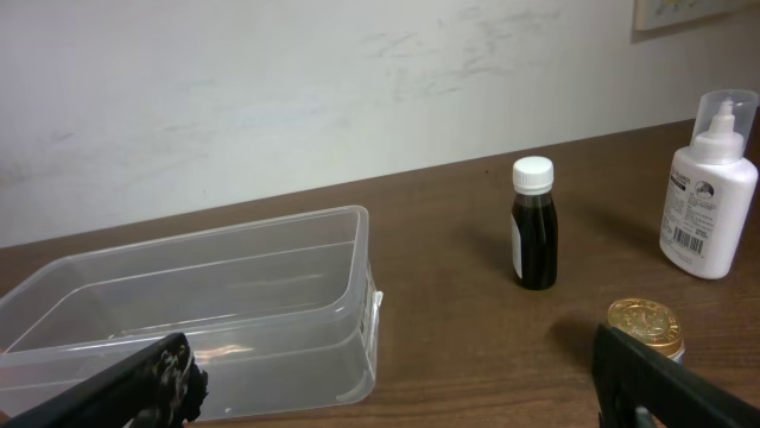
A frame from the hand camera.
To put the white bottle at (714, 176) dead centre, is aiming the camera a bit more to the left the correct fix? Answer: no
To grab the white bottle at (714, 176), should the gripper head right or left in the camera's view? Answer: right
